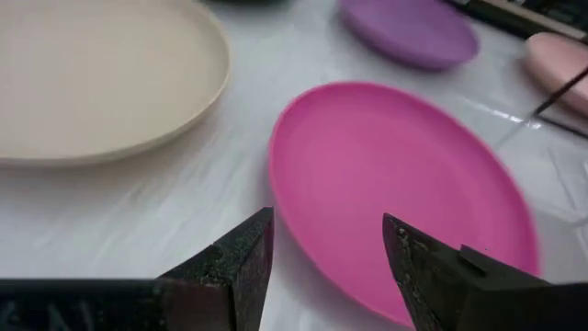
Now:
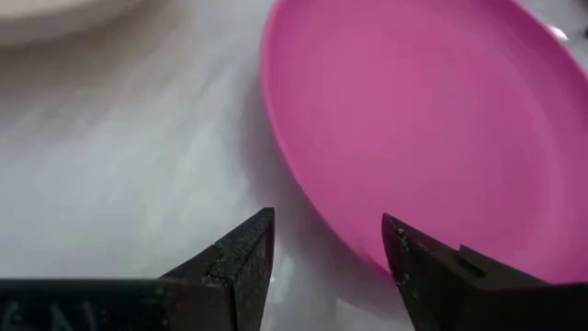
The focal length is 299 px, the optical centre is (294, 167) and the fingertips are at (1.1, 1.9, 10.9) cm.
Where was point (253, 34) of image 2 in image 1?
[265, 132]
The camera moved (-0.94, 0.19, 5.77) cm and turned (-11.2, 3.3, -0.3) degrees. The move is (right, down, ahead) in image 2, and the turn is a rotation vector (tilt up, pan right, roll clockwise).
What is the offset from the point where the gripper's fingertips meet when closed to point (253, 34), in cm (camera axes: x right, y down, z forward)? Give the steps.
In image 1: (265, 132)
Lens distortion: small
With the camera's turn undone = (265, 132) rotated by (11.2, -3.3, 0.3) degrees = (246, 70)
Parallax in y = 70 − 34 = 36 px
Pixels from centre = 70 − 167 = -97 px
Depth = (focal length × move down − pixels from centre × move ahead) ÷ parallax = (299 × 0.19 − (-97) × 5.77) ÷ 36 = (56.81 − (-559.69)) ÷ 36 = 616.5 ÷ 36 = 17.1 cm
Right of the camera = (x − centre x) × depth ÷ focal length = (253 − 294) × 17.1 ÷ 299 = -2.3 cm
Down from the camera = (y − centre y) × depth ÷ focal length = (34 − 167) × 17.1 ÷ 299 = -7.6 cm
Offset = (right, down, depth) − fingertips = (-2.3, -7.6, 17.1) − (1.1, 1.9, 10.9) = (-3.4, -9.5, 6.2) cm
Would the fingertips close on that exact spot? no
